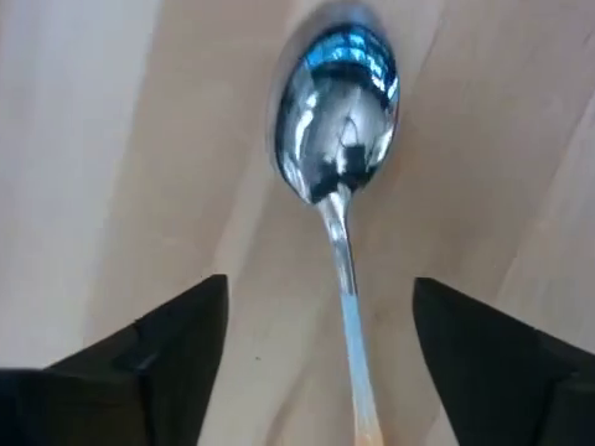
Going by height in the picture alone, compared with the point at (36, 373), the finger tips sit higher.
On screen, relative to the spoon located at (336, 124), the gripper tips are lower.
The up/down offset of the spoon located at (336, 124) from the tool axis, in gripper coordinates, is 4.4 cm up.
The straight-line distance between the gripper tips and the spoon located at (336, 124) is 4.8 cm.
